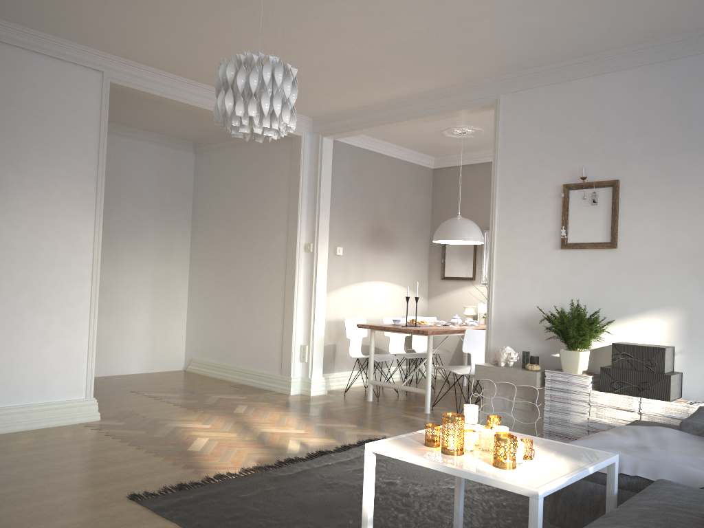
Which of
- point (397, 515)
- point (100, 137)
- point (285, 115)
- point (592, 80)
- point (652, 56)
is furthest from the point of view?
point (100, 137)

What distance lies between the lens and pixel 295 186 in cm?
621

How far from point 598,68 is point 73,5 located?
3.50 metres

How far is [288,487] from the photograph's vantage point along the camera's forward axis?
3.31 metres

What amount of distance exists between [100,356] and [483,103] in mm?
4812

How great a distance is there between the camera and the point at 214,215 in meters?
7.19

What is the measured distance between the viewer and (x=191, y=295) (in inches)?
293

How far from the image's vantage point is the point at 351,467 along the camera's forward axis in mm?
3709

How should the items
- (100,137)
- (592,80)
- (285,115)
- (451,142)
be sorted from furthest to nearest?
1. (451,142)
2. (100,137)
3. (592,80)
4. (285,115)

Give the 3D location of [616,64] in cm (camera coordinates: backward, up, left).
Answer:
(-417, 143, -181)

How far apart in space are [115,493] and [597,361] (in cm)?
314

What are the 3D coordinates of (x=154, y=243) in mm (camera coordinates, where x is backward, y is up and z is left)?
(-7163, 360, 2323)

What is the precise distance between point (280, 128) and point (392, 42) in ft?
6.41

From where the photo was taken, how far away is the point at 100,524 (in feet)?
8.89

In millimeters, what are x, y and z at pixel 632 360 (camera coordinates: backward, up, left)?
(-3850, -549, -1770)

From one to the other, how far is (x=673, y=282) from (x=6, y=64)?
15.4 feet

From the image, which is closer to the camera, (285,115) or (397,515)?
(285,115)

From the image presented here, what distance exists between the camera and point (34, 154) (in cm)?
433

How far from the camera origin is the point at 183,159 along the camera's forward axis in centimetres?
743

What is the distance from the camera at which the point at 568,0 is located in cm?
347

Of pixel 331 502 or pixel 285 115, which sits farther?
pixel 331 502

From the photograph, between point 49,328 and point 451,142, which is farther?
point 451,142

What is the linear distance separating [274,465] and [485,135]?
4282 millimetres
